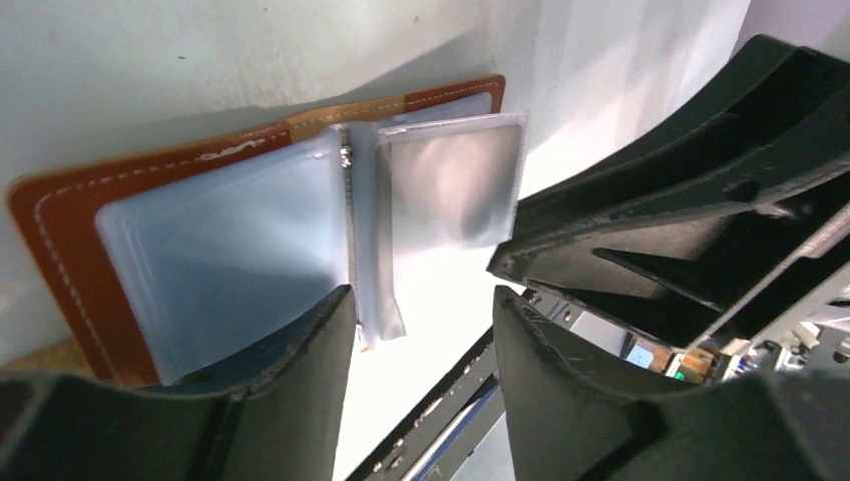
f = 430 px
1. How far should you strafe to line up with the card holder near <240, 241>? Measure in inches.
1.9 left
